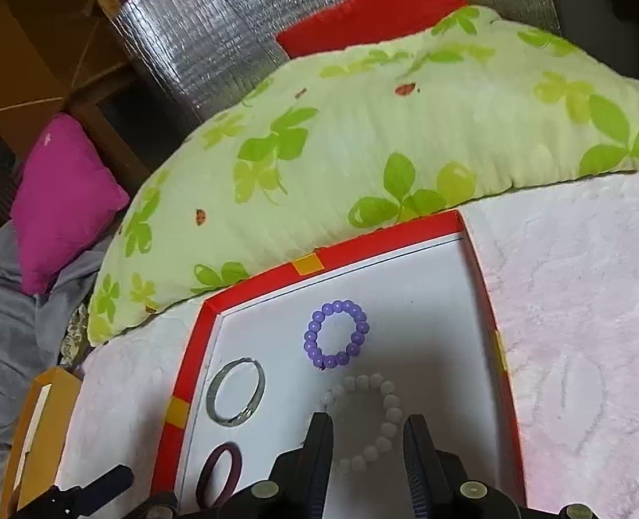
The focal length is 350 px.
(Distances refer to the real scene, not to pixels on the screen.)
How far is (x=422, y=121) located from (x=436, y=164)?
40mm

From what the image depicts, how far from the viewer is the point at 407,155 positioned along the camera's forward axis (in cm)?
29.0

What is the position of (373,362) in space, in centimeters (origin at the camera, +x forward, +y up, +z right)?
(22.8, -6.9, 3.6)

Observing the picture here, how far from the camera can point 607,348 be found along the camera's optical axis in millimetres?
155

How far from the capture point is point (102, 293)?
51.7cm

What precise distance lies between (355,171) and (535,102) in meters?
0.173

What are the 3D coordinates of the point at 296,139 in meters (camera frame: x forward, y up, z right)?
(0.348, 0.123, -0.025)

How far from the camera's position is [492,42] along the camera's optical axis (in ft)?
1.092

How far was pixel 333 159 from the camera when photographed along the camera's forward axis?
321 mm

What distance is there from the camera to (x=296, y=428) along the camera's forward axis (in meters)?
0.222

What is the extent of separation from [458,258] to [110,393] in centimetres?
47.6

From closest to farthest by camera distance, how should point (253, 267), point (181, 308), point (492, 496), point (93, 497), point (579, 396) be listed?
point (492, 496), point (579, 396), point (93, 497), point (253, 267), point (181, 308)

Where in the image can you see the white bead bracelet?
[388,402]

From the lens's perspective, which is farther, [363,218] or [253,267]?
[253,267]

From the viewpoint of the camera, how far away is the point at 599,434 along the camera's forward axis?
0.413 feet

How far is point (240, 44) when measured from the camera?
76.3cm

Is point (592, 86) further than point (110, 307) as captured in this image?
No

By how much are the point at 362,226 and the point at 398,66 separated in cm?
21.4
